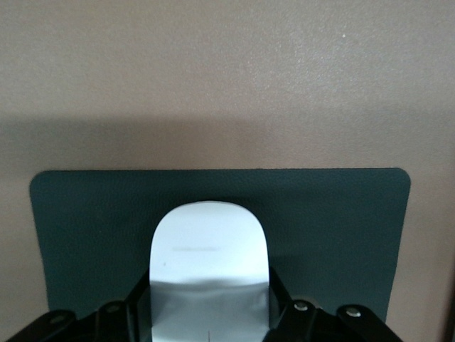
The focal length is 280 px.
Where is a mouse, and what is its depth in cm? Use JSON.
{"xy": [210, 267], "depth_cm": 13.0}
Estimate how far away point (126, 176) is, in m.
0.143
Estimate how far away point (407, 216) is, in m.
0.163
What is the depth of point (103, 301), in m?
0.160
